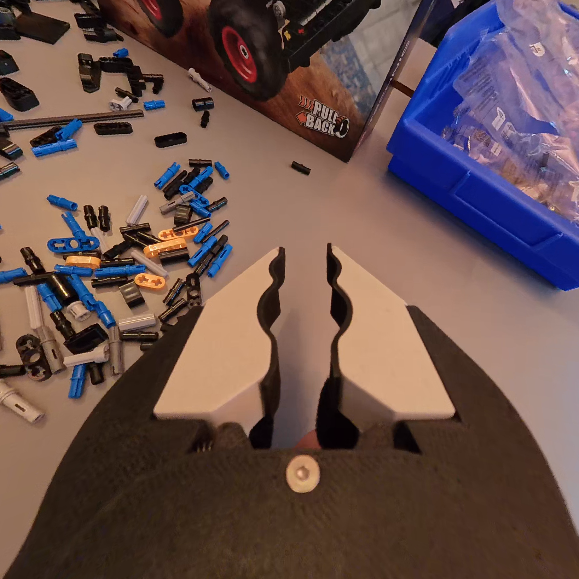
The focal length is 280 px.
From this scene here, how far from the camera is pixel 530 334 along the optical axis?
0.671ft

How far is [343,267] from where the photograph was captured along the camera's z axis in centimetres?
11.3

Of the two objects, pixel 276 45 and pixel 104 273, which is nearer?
pixel 104 273

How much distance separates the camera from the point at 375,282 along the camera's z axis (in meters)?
0.104

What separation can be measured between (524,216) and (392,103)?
20.1 centimetres

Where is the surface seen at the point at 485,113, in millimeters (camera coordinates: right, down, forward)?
(164, -147, 220)

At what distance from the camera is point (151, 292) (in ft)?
0.542

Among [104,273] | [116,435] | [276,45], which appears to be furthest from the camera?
[276,45]

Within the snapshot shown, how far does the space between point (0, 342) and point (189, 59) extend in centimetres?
25.3

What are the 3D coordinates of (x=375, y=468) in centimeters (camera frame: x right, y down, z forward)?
(1.5, 3.1, 5.1)

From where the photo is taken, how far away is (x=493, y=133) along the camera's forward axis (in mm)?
226

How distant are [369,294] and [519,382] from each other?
16.6 centimetres

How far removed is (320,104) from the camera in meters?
0.218

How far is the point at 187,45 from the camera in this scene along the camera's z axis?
23.7cm

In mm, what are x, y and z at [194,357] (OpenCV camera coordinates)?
(-24, 17, 78)

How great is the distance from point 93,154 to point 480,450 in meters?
0.253

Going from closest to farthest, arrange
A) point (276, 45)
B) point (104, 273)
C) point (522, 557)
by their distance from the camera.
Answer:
point (522, 557) → point (104, 273) → point (276, 45)

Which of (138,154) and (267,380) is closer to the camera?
(267,380)

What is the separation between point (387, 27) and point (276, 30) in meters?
0.079

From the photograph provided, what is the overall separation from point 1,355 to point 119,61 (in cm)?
23.3

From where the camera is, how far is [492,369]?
0.186m

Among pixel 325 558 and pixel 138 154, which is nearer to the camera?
pixel 325 558

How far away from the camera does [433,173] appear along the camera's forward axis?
21.2 centimetres
